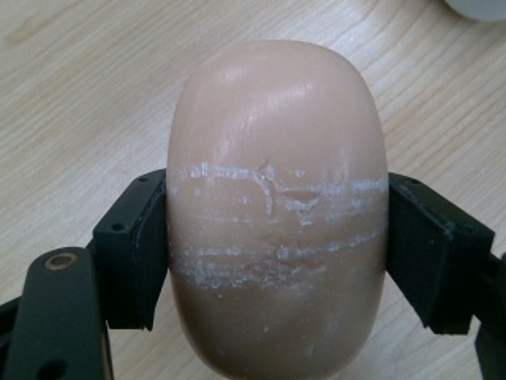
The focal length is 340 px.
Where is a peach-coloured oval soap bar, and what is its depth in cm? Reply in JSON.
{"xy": [277, 170], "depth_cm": 7.3}
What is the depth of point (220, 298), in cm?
7.8
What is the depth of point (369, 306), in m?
0.083
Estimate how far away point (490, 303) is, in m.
0.066
